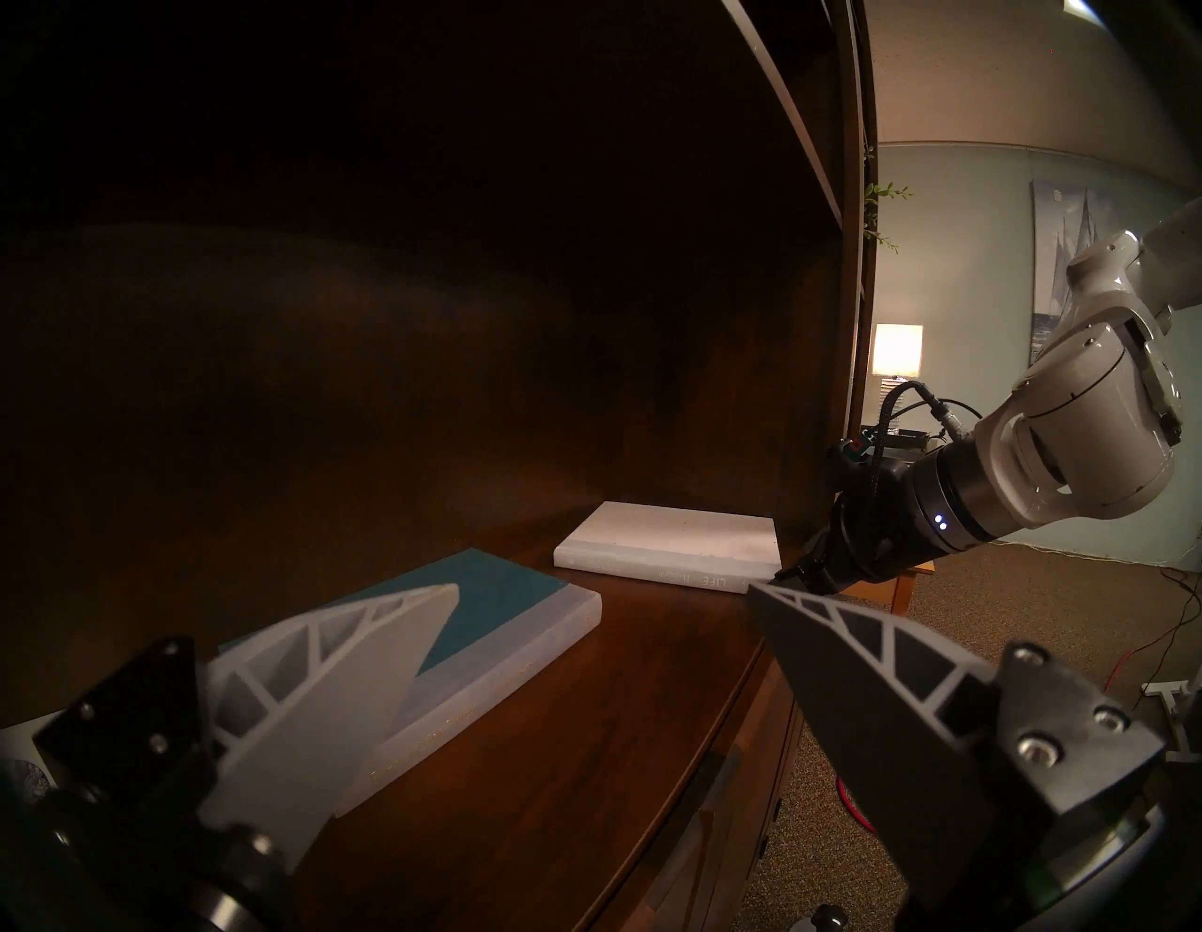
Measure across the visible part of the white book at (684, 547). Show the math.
True size ≈ 23.8 cm
Edge pixels: (568, 536), (780, 557)
Size in the image = √((780 − 568)² + (557 − 536)²) = 213 px
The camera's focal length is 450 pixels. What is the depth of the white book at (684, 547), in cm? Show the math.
Distance = focal length × true size / size in the image = 450 × 23.8 / 213 = 50.3 cm
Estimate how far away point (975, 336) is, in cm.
254.2
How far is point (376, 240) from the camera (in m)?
0.336
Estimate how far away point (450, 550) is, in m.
0.445
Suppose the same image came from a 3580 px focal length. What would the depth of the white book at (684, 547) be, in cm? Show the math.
Distance = focal length × true size / size in the image = 3580 × 23.8 / 213 = 400.0 cm
